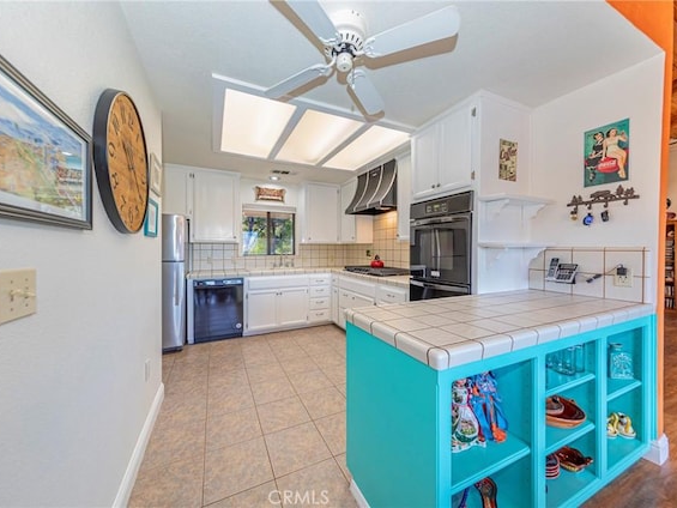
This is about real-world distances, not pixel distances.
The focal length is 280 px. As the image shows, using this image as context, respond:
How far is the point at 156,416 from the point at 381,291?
2.21m

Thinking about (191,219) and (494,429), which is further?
(191,219)

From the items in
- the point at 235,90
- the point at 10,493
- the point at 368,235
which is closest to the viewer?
the point at 10,493

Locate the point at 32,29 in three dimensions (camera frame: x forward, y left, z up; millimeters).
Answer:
(679, 794, 583)

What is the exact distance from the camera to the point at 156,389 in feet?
6.39

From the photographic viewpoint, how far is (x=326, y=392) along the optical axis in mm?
2259

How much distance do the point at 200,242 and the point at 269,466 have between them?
2893 mm

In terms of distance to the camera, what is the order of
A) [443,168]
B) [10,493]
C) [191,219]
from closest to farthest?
1. [10,493]
2. [443,168]
3. [191,219]

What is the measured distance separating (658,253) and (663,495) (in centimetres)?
121

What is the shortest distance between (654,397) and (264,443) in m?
2.27

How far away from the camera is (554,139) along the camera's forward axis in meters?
2.11

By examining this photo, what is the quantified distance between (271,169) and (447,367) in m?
3.38

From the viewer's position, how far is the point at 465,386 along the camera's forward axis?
47.8 inches

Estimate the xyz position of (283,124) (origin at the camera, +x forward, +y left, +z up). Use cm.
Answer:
(255, 52, 122)

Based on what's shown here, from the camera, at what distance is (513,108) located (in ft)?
6.97

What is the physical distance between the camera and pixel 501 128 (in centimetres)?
208

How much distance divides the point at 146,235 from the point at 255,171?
90.3 inches

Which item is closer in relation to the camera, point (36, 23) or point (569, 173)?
point (36, 23)

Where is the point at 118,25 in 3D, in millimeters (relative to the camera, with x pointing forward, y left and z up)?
(1198, 997, 1029)

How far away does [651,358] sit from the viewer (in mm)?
1621

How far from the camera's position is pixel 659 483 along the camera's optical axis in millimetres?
1462

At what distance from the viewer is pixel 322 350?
3.15 m

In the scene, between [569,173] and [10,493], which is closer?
[10,493]
